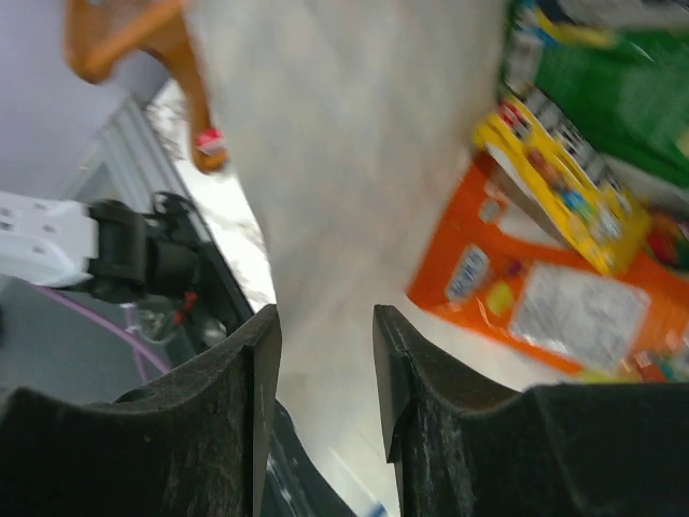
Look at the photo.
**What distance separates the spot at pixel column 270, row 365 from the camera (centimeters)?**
12.3 centimeters

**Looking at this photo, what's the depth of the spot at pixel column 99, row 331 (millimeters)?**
556 millimeters

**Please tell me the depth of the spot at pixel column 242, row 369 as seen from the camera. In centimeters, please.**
9.3 centimeters

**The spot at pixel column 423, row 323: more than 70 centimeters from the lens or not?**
No

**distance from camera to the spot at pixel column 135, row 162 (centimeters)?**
56.9 centimeters

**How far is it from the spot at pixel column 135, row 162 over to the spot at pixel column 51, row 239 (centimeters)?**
28.0 centimeters

